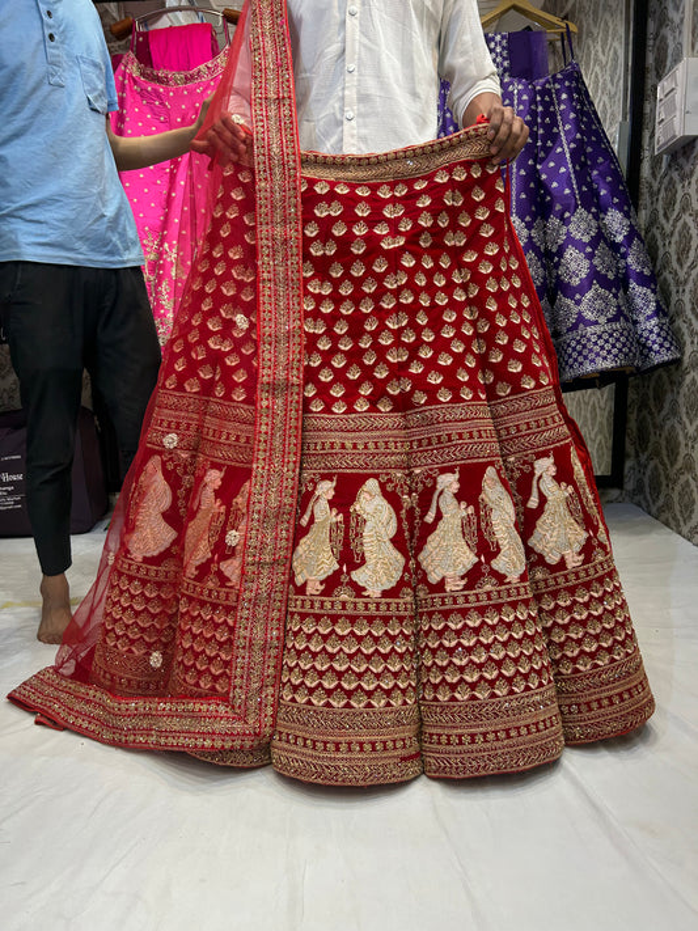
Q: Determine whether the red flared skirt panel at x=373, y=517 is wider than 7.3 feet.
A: no
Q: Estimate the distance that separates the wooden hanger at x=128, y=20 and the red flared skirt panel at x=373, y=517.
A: They're about 6.1 feet apart.
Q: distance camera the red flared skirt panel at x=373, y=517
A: I'd estimate 5.6 feet.
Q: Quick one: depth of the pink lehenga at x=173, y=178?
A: Around 9.3 feet.
